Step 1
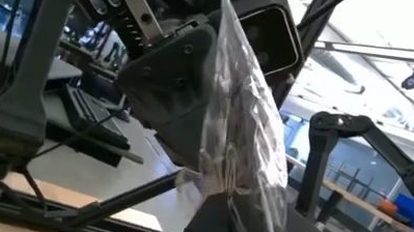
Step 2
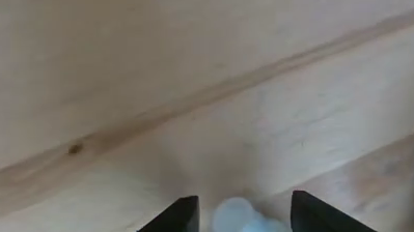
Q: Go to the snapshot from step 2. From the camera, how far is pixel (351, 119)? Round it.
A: 5 inches.
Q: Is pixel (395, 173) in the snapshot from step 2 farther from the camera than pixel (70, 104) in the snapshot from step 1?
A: No.
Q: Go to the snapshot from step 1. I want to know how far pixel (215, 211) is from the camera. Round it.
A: 3 inches.
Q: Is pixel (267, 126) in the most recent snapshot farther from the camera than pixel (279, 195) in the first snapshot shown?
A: Yes.
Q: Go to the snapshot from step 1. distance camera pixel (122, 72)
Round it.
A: 7 inches.
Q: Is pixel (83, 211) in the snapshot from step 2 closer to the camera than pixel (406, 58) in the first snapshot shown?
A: Yes.
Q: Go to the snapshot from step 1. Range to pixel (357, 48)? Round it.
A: 192 inches.
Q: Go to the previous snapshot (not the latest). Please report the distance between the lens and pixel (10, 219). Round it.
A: 18 inches.
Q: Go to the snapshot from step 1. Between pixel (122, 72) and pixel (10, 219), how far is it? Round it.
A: 16 inches.
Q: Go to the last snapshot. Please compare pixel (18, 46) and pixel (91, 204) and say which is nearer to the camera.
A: Pixel (18, 46).
